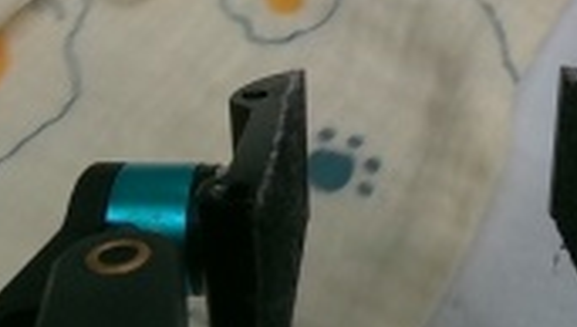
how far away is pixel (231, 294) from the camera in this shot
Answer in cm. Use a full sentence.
Pixel (231, 294) is at a depth of 7.6 centimeters.

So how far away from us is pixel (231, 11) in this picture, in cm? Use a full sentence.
Pixel (231, 11) appears at a camera distance of 16.9 centimeters.

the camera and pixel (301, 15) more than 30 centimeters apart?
Nope

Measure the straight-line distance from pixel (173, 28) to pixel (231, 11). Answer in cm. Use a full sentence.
Measured point to point, pixel (173, 28) and pixel (231, 11) are 1.4 centimeters apart.

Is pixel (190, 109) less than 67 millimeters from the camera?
Nope

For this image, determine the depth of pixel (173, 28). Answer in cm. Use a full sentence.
In camera coordinates, pixel (173, 28) has a depth of 16.8 centimeters.

